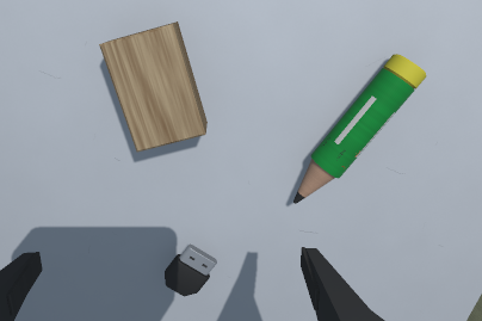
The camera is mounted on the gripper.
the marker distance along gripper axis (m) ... 0.043
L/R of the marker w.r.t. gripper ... right
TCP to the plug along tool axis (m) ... 0.052
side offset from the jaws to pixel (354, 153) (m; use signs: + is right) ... 0.080
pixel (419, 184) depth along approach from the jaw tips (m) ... 0.058
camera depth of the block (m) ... 0.166
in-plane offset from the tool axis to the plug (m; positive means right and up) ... [0.002, -0.048]
